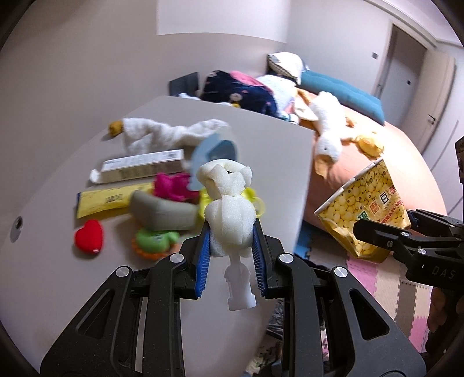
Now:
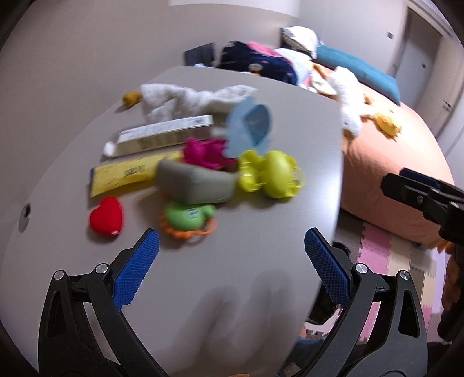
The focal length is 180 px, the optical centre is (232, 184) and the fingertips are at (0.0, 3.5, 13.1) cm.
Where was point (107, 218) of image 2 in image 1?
[90, 237]
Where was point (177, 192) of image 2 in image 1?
[146, 220]
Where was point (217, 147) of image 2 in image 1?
[183, 181]
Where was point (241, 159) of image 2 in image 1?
[202, 192]
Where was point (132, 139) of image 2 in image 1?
[113, 169]
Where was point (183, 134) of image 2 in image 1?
[157, 166]
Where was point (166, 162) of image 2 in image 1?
[138, 193]
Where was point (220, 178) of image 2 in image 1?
[182, 209]
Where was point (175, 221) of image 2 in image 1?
[144, 244]
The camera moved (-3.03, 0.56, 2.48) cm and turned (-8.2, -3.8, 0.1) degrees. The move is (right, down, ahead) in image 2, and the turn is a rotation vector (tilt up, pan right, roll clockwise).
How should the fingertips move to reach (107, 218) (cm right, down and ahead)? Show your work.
Same point in image 1: (90, 237)
Lens distortion: too large to triangulate
Depth by eye ≈ 15.6 cm
Right of the camera ≈ -13.5 cm
Down from the camera ≈ 3.6 cm
From the fingertips = (right, down, depth) − fingertips = (-13.5, 3.6, 15.6) − (0.0, 3.5, 13.1) = (-13.5, 0.1, 2.5) cm
Between the fingers? no
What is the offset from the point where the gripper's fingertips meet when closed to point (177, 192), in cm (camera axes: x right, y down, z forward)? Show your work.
Same point in image 1: (146, 220)
Lens distortion: too large to triangulate
Depth by eye ≈ 15.4 cm
Right of the camera ≈ -4.9 cm
Down from the camera ≈ 0.7 cm
From the fingertips = (right, down, depth) − fingertips = (-4.9, 0.7, 15.4) − (0.0, 3.5, 13.1) = (-4.9, -2.8, 2.3) cm
Between the fingers? no
